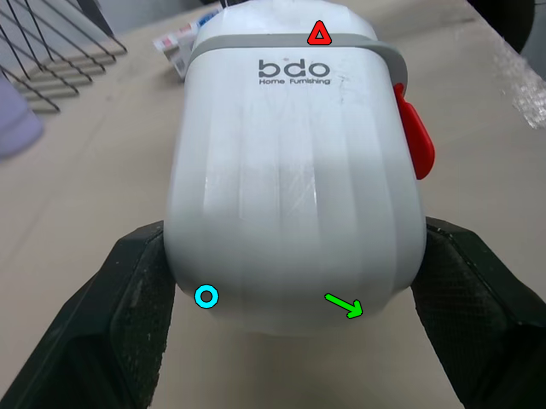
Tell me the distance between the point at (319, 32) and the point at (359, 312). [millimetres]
82
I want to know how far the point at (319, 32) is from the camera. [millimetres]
103
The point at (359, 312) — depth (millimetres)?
75
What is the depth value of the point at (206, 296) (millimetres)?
75
